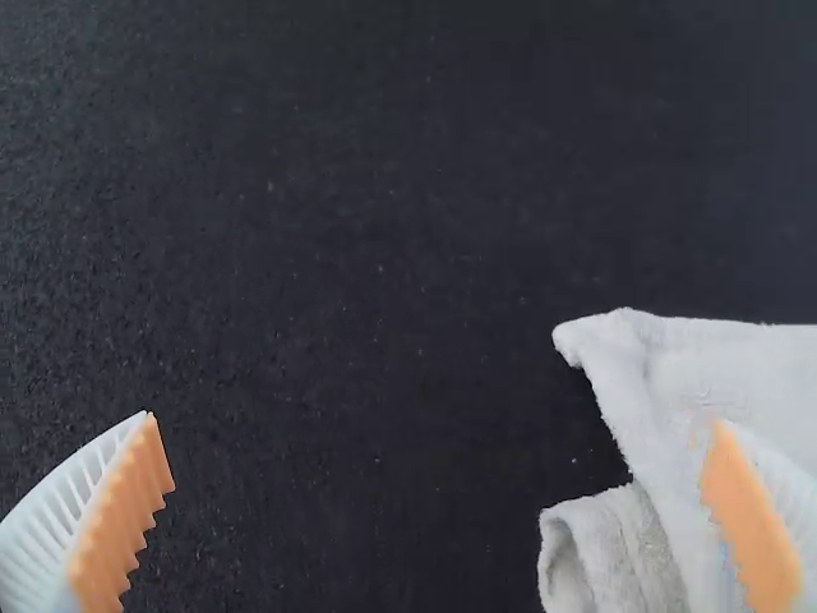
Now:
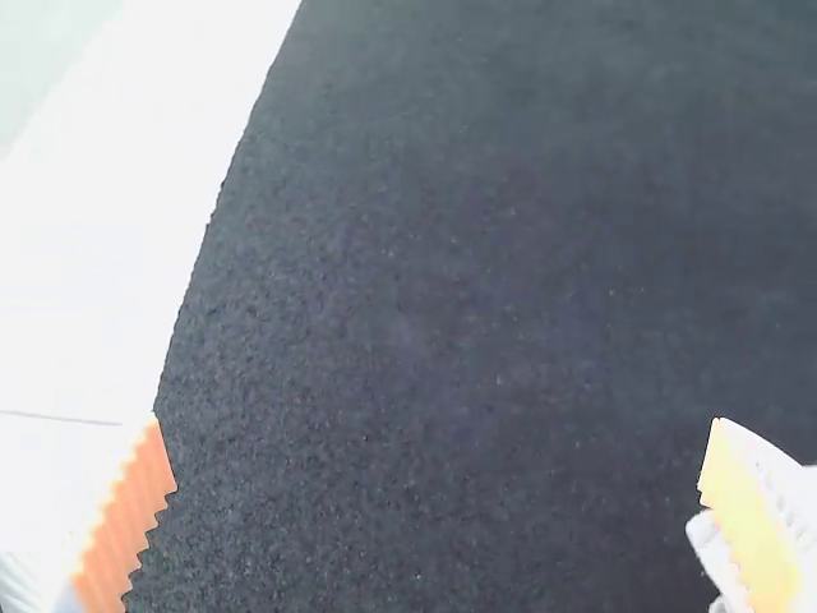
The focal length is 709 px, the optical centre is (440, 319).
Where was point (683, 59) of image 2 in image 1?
out of view
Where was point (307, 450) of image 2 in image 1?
[23, 296]
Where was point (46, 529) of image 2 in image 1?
out of view
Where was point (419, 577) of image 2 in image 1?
hidden
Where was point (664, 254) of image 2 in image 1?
[499, 39]
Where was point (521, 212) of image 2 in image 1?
out of view
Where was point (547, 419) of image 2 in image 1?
[335, 239]
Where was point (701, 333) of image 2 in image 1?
[550, 135]
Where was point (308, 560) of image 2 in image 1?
[25, 454]
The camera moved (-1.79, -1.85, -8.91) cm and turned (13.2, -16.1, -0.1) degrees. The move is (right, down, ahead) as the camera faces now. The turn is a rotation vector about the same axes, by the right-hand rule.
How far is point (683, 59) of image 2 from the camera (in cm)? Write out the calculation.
In image 1: out of view, so can't triangulate
Depth by eye ≈ 50.7 cm
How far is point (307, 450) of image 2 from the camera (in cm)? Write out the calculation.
In image 1: (23, 296)
Lens distortion: too large to triangulate
Depth by eye ≈ 30.7 cm
